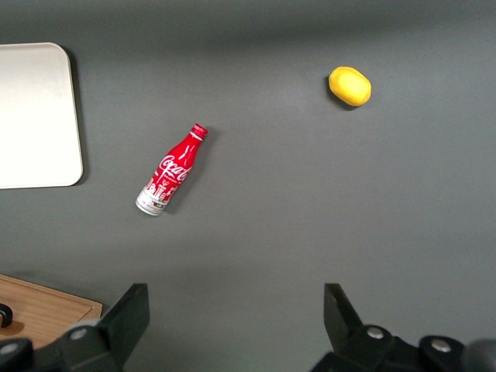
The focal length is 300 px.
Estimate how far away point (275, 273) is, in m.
0.614
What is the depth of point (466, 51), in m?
0.555
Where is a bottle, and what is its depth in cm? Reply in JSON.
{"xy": [171, 170], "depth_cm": 54.0}
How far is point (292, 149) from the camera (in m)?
0.580
